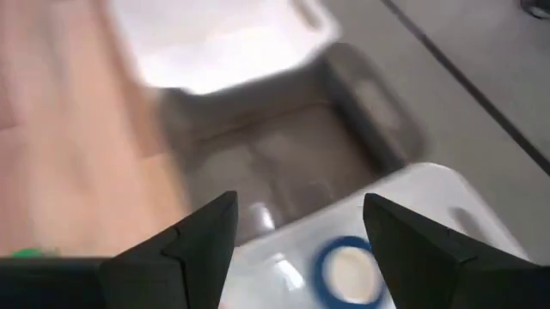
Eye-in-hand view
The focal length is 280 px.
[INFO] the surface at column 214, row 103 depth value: 12.4 inches
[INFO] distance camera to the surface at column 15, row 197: 9.8 inches
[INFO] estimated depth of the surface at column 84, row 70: 12.6 inches
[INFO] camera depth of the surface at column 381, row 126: 11.4 inches
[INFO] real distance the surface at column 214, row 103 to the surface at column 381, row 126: 7.2 inches
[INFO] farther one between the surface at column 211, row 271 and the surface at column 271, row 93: the surface at column 271, row 93
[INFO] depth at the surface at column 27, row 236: 9.3 inches
